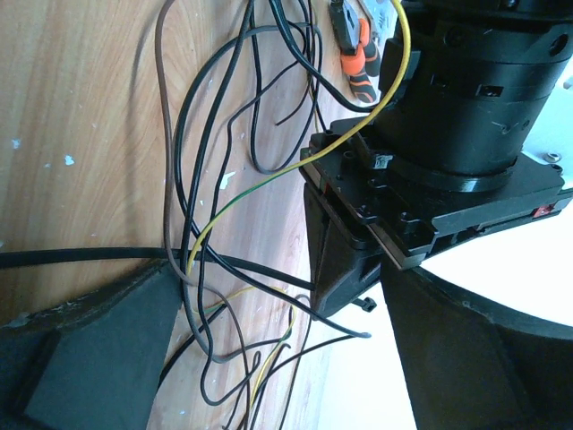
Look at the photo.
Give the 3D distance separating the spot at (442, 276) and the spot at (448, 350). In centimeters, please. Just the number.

55.6

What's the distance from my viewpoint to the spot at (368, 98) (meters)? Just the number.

0.432

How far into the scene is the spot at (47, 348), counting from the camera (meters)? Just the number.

0.064

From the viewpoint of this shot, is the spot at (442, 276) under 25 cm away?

no

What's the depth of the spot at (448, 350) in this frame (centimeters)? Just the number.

8.9

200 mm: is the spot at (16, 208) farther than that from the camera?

no

